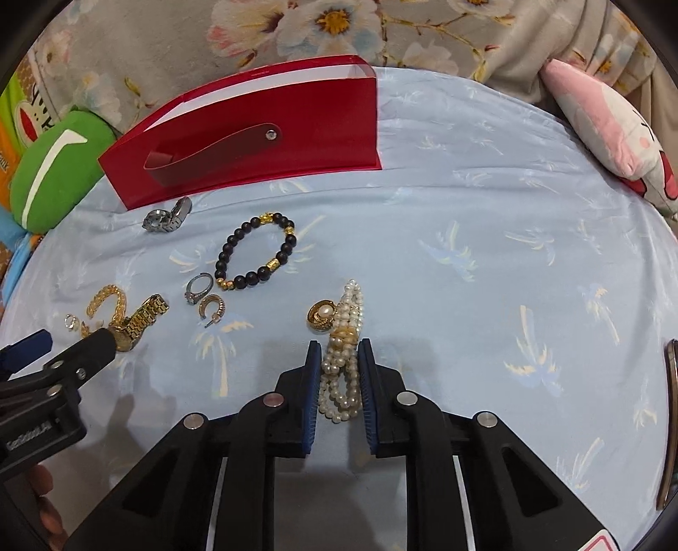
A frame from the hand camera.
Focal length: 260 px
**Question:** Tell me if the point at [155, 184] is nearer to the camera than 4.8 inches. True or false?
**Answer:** false

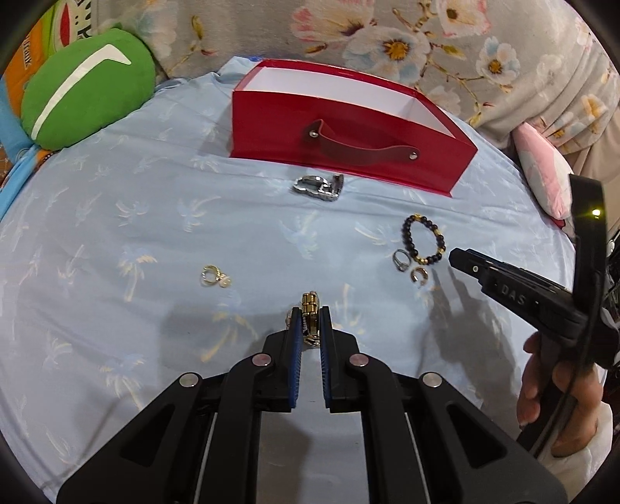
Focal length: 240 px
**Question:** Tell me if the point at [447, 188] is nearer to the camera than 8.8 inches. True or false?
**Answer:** false

